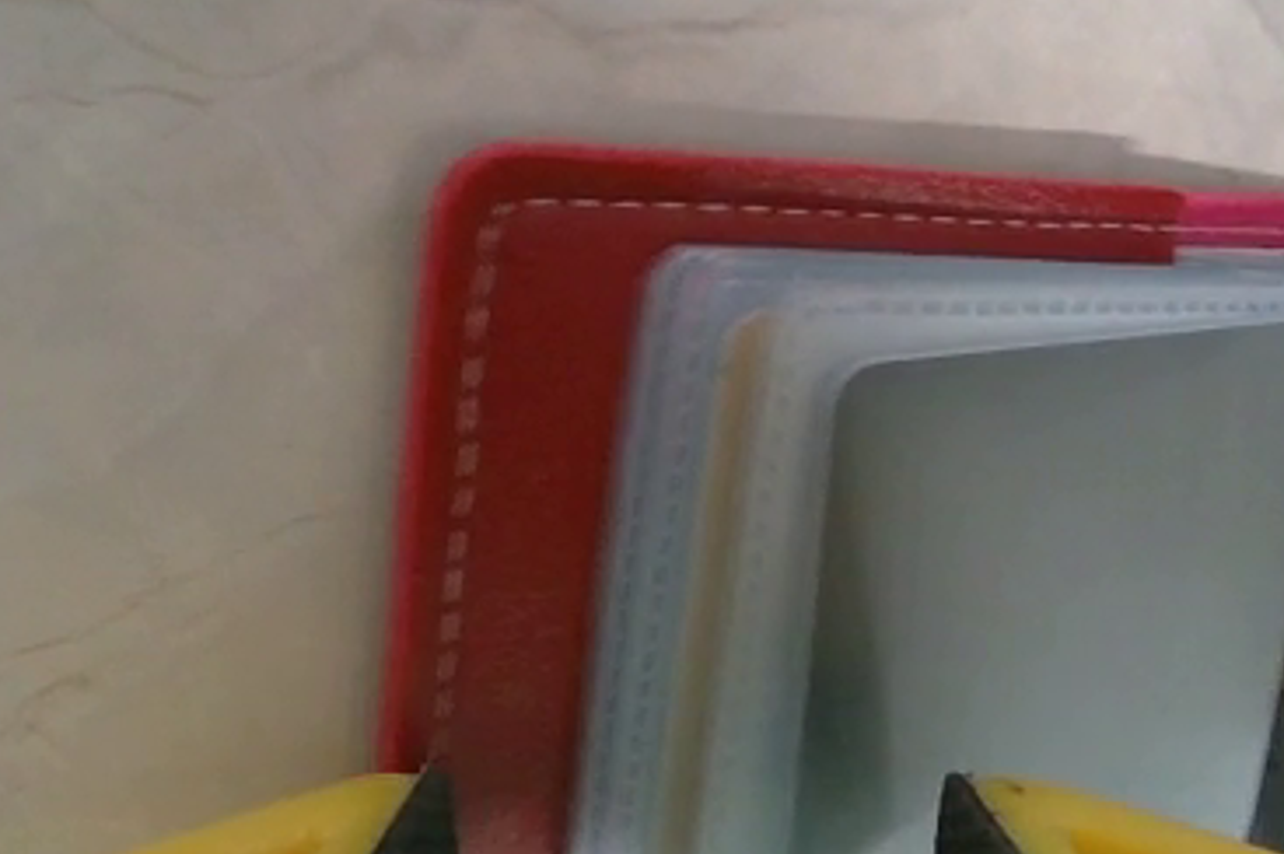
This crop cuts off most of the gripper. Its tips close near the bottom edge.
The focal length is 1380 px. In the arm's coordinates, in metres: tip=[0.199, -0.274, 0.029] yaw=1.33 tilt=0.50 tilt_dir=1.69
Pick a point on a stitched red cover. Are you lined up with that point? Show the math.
Stitched red cover: pixel (505, 537)
Where the gripper would land: (670, 815)
Offset right in the picture ≈ -0.009 m
Offset up in the picture ≈ 0.020 m
Picture right, in the arm's axes = (cos(yaw), sin(yaw)) = (cos(1.33), sin(1.33)) = (0.238, 0.971)
Picture up, in the arm's axes = (-sin(yaw), cos(yaw)) = (-0.971, 0.238)
Move = offset right · picture right + offset up · picture up = -0.009 · (0.238, 0.971) + 0.020 · (-0.971, 0.238) = (-0.022, -0.004) m
Target = tip + move = (0.199, -0.274) + (-0.022, -0.004) = (0.177, -0.278) m
Length of the move = √((-0.022)² + (-0.004)²) = 0.022 m
Lined up (within 0.02 m)? 0.022 ≥ 0.02, so no
